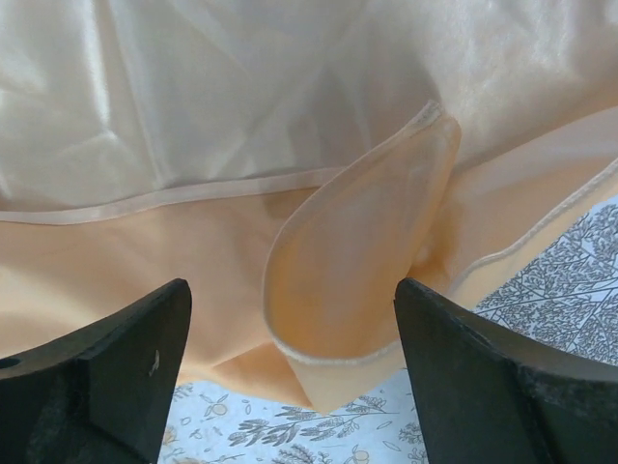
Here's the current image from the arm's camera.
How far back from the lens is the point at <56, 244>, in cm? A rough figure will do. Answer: 23 cm
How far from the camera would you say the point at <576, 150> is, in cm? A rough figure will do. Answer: 18 cm
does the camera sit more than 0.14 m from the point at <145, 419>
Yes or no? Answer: no
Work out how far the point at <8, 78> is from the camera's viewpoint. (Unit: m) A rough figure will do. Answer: 0.20 m
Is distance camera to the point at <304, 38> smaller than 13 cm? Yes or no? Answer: no
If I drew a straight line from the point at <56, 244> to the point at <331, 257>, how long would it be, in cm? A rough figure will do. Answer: 16 cm
